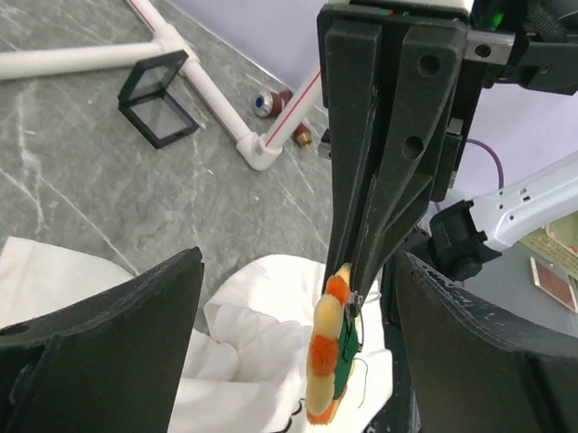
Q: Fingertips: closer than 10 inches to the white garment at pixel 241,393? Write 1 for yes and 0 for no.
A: 1
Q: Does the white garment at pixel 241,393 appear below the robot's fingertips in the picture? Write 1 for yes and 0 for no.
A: 1
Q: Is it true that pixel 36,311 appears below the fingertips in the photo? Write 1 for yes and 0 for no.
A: 1
